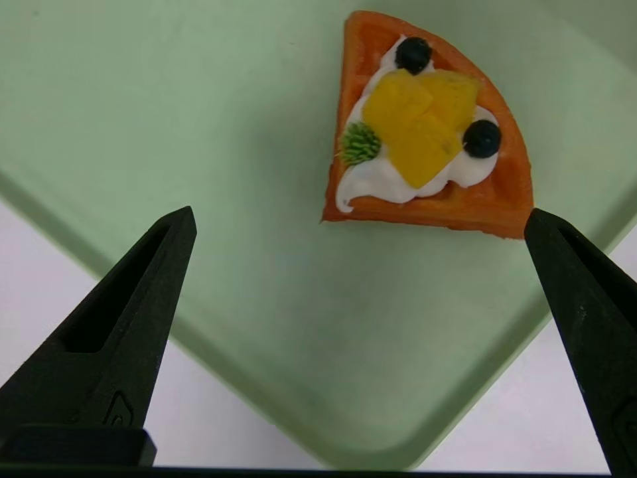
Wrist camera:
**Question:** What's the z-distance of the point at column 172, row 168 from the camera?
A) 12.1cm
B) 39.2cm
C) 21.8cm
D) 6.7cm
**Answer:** C

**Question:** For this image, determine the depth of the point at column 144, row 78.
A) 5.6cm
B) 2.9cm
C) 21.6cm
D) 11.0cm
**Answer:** C

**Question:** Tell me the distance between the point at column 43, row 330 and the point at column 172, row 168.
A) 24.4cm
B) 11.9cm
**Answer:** B

